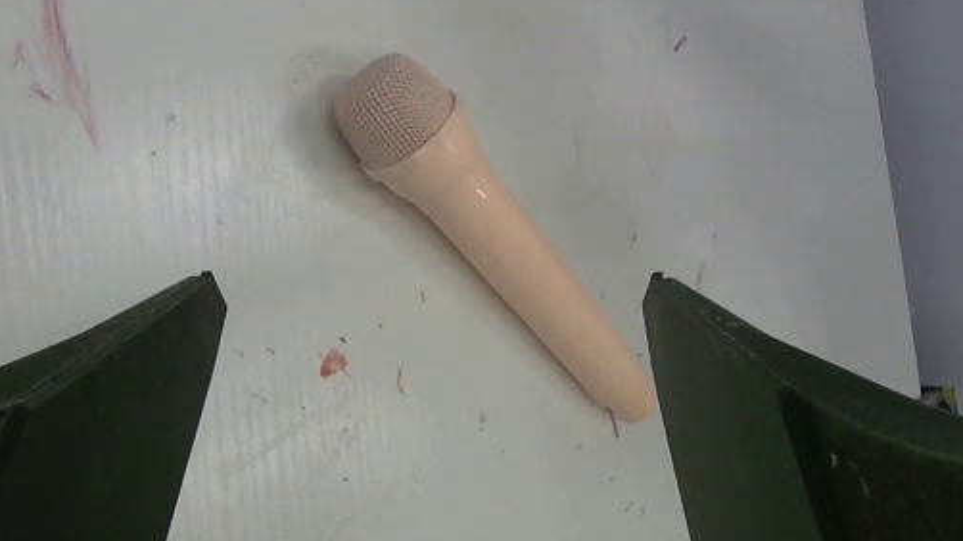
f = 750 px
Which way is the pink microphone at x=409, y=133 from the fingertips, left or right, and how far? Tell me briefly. 1.5 cm left, approximately.
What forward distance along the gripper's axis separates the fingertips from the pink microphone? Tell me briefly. It's 12.7 cm.
